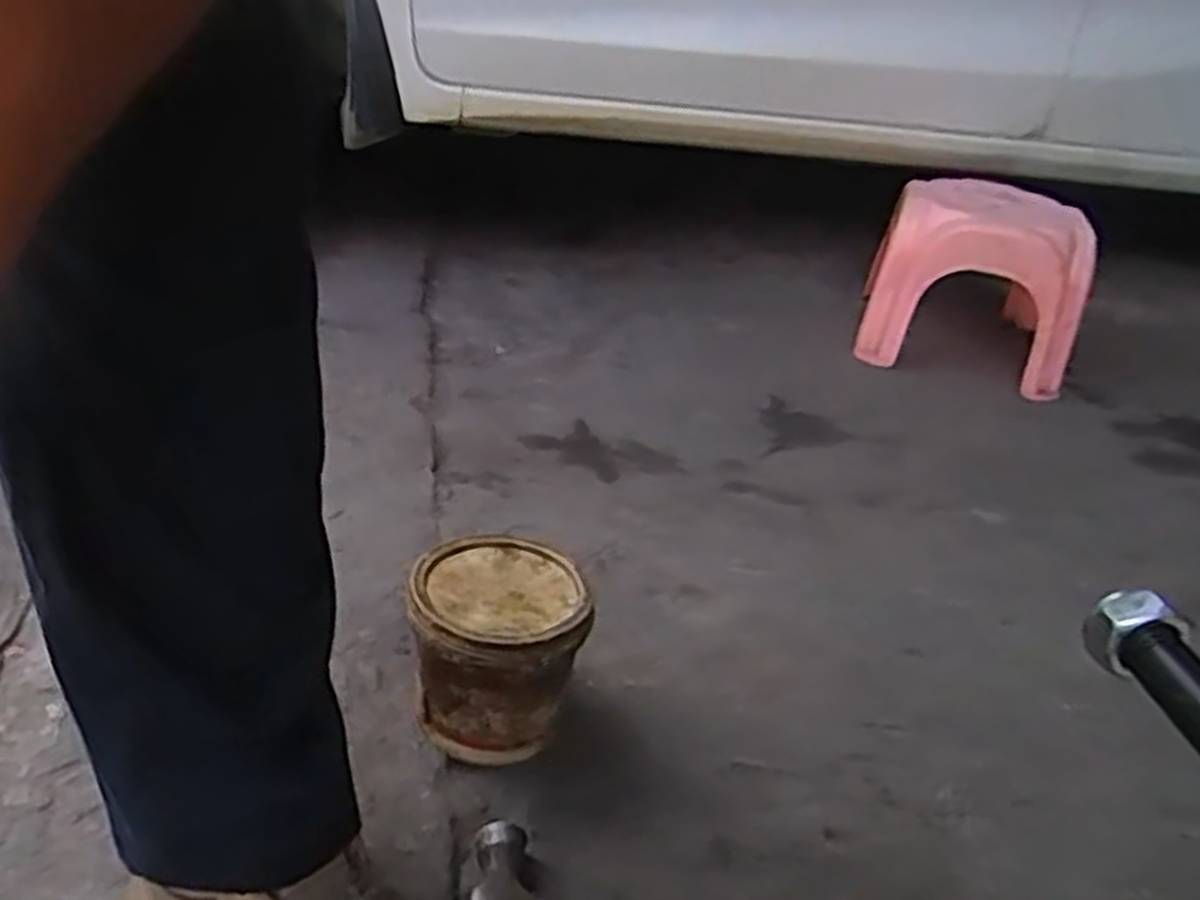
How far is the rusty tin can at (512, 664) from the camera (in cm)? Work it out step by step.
Edge pixels: (501, 535), (501, 766)
Physical size ≈ 16.3 cm
Size in pixels = 766 - 535 = 231 px
Focal length ≈ 970 px
Distance from the camera = focal length · physical size / size in pixels = 970 · 16.3 / 231 = 68.4 cm
